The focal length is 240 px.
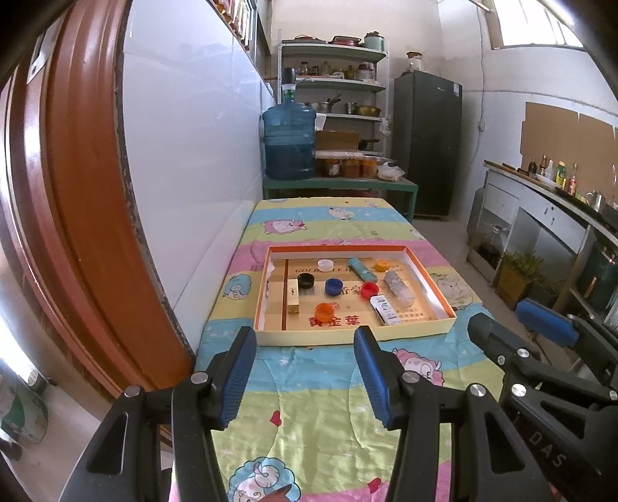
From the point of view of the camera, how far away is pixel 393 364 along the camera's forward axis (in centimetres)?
8.6

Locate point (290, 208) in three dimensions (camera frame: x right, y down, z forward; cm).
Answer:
(-5.0, -20.2, 76.8)

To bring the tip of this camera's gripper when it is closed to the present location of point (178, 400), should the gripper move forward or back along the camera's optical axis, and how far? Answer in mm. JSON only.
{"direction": "back", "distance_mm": 69}

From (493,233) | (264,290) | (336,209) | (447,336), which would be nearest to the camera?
(447,336)

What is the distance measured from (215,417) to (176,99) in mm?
340

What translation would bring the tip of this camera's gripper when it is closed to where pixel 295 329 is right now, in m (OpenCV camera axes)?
(-0.014, 0.051, 0.204)

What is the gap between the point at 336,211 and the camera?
29.14 inches

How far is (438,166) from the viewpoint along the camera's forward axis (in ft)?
6.091

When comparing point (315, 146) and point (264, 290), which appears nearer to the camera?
point (264, 290)

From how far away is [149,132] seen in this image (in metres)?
0.179

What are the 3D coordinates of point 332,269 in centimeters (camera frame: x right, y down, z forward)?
(5.2, 0.0, 45.7)

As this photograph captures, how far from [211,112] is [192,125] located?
3.93 inches

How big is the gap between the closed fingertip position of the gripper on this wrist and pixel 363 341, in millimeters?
38

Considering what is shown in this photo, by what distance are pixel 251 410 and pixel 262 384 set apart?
0.038 m

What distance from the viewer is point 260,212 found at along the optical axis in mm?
749

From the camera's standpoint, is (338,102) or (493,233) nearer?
(493,233)

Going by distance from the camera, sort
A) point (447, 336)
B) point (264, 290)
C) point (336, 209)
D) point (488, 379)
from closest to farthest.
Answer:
1. point (488, 379)
2. point (447, 336)
3. point (264, 290)
4. point (336, 209)

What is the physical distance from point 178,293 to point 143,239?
97 millimetres

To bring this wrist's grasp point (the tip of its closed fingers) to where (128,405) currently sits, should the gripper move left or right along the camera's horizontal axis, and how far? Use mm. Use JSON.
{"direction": "left", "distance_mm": 61}

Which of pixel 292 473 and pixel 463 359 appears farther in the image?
pixel 463 359

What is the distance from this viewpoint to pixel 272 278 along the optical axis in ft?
1.418

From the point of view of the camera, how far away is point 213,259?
409mm

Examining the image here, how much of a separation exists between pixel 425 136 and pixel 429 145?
0.319ft

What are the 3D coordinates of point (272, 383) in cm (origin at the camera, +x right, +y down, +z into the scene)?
(-4.0, 13.7, 26.1)

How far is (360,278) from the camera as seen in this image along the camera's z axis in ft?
1.424

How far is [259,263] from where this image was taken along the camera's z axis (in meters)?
0.482

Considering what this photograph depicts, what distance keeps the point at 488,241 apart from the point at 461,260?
0.881ft
